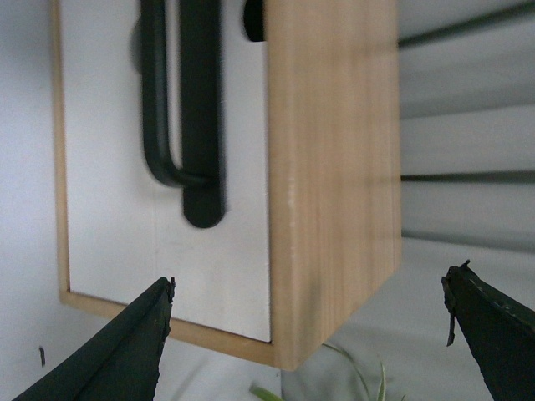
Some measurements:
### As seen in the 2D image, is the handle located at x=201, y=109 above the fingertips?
Yes.

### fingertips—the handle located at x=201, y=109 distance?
About 99 mm straight-line.

